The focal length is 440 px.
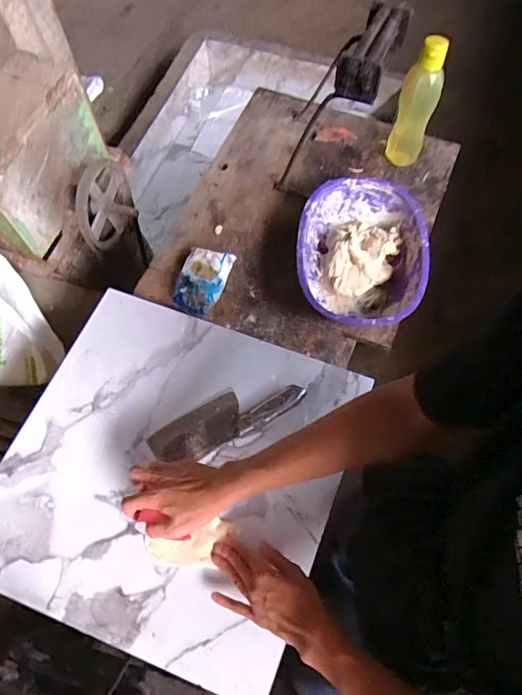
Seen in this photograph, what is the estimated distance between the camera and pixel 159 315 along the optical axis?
2.594ft

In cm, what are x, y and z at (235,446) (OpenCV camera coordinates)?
(-3.8, 15.7, 66.6)

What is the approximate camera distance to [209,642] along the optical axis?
1.800ft

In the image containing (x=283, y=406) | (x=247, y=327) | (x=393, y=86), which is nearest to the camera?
(x=283, y=406)

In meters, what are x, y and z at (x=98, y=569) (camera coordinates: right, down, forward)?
(-0.231, 0.317, 0.599)

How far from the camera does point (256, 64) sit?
2.325 m

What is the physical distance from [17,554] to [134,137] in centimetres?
214.9

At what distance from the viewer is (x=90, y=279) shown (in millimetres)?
1149

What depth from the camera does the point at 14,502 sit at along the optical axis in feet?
2.119

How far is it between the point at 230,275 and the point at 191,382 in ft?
0.764

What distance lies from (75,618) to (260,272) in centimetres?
63.3

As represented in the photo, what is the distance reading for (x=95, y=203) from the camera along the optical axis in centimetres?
108.7

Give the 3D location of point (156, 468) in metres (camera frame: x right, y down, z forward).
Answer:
(-0.137, 0.162, 0.568)

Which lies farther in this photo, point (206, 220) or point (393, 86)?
point (393, 86)

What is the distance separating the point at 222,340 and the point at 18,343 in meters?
0.581

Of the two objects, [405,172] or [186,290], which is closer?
[186,290]

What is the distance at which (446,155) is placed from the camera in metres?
0.960

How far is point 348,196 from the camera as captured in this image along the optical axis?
0.851m

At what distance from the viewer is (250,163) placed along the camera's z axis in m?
0.974

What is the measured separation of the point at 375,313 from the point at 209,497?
447 millimetres

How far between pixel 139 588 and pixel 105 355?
374 millimetres

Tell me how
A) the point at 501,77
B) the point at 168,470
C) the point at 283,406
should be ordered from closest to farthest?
1. the point at 168,470
2. the point at 283,406
3. the point at 501,77

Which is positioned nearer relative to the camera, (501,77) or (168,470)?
(168,470)
